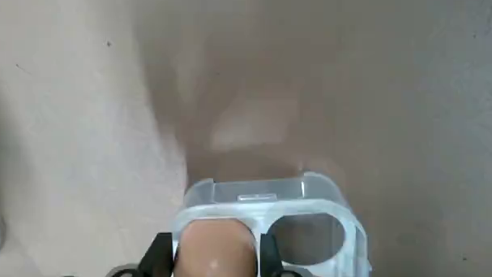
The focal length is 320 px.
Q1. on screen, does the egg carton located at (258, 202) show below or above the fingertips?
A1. Above

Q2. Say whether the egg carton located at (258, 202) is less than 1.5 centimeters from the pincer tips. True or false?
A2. False

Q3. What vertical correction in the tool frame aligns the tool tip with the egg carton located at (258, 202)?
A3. Up: 0.022 meters

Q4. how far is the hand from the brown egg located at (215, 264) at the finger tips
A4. Approximately 0.019 meters

